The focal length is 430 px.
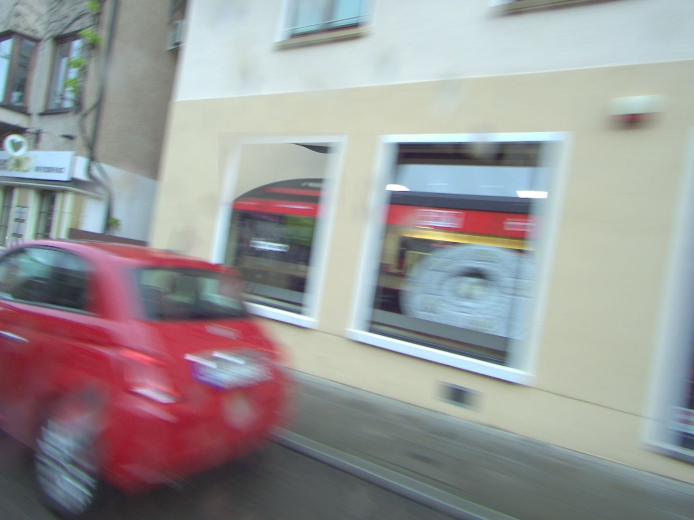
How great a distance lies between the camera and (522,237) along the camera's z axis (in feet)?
15.7

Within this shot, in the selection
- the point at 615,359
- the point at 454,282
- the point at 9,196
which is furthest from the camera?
the point at 9,196

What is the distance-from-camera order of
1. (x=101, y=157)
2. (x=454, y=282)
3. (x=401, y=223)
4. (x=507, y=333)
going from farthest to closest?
1. (x=101, y=157)
2. (x=401, y=223)
3. (x=454, y=282)
4. (x=507, y=333)

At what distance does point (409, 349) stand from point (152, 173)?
8.77 meters

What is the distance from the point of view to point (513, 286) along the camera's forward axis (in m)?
4.80

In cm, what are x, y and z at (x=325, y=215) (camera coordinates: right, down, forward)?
(-31, -59, 597)

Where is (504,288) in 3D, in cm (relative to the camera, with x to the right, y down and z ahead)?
(175, 31, 484)

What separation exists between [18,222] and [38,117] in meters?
2.49

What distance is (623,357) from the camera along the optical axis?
13.8ft

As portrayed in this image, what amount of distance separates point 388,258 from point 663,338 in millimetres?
12036

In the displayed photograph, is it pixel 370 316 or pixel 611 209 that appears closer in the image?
pixel 611 209

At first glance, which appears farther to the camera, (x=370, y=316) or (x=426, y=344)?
(x=370, y=316)

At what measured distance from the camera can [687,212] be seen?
13.4ft

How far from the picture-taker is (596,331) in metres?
4.33

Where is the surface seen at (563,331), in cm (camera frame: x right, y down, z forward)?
(221, 70, 444)

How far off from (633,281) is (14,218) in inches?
500

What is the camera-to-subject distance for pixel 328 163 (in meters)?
6.04

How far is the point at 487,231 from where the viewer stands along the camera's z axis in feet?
16.3

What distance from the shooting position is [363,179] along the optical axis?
573 cm

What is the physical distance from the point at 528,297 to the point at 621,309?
2.75 feet

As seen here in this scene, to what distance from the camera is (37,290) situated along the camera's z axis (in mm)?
2886

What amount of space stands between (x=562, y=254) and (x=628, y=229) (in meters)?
0.61

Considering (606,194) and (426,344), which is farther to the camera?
(426,344)
